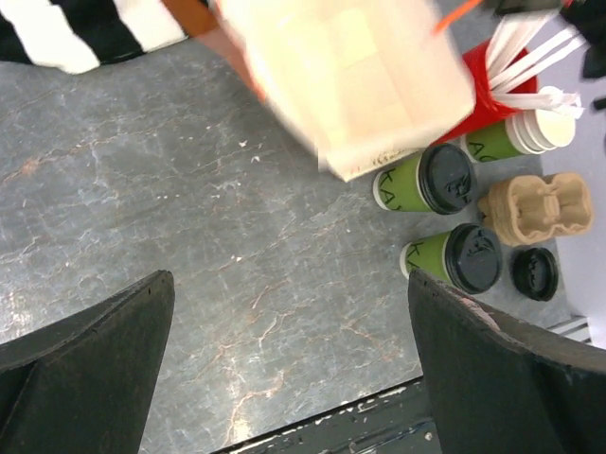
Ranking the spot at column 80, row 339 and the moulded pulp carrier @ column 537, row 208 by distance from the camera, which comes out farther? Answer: moulded pulp carrier @ column 537, row 208
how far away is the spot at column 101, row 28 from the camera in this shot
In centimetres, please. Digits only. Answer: 43.9
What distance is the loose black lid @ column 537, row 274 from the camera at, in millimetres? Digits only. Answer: 716
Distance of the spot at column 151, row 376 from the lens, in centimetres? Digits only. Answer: 12.5
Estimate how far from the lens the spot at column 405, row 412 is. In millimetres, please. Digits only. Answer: 575
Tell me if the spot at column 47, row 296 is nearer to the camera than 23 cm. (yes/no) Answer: no
